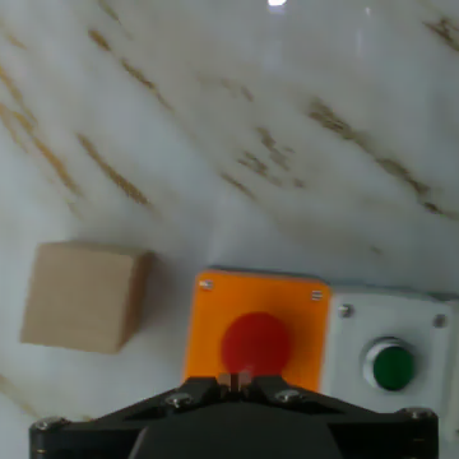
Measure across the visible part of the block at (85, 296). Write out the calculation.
Actual size ~ 7.1 cm
Endpoints: (30, 288), (142, 305)
Apparent size = sqrt((142 - 30)**2 + (305 - 288)**2) = 113 px
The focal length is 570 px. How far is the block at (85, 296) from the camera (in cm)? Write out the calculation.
Depth = focal length * actual size / apparent size = 570 * 7.1 / 113 = 35.8 cm
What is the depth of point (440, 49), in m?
0.391
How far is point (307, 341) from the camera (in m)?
0.330
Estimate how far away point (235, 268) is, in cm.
39.5
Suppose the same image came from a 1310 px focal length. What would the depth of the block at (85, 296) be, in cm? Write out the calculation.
Depth = focal length * actual size / apparent size = 1310 * 7.1 / 113 = 82.3 cm
